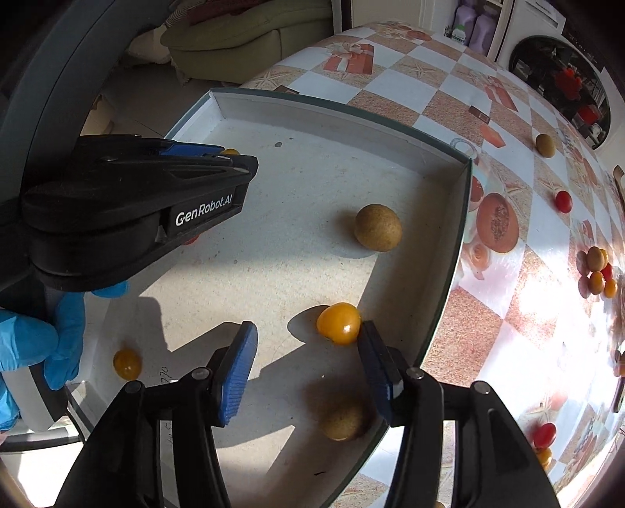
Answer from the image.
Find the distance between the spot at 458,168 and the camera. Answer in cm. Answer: 12.4 centimetres
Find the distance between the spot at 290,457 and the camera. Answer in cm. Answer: 11.1 centimetres
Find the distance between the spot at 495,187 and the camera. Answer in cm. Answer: 14.4 centimetres
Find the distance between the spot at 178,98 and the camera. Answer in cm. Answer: 113.4 centimetres
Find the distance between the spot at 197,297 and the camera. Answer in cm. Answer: 14.1 centimetres
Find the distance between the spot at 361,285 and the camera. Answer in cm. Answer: 13.4 centimetres
